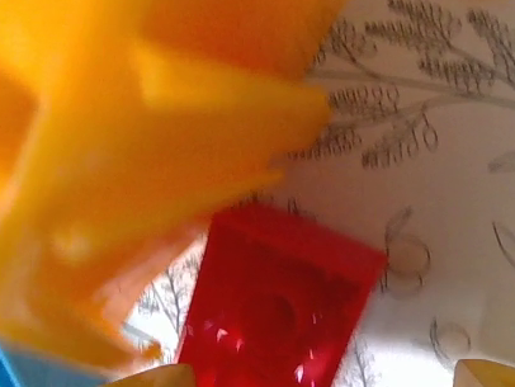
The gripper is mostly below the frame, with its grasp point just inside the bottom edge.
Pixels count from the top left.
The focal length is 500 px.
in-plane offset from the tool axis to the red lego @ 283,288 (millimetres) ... left: 8 / up: 18
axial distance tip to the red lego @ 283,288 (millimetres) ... 6
